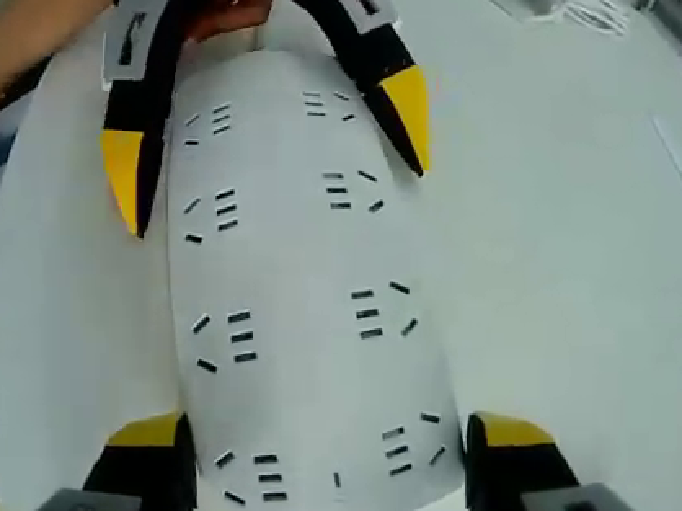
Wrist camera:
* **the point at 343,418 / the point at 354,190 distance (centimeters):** 8.1
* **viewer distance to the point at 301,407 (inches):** 3.8
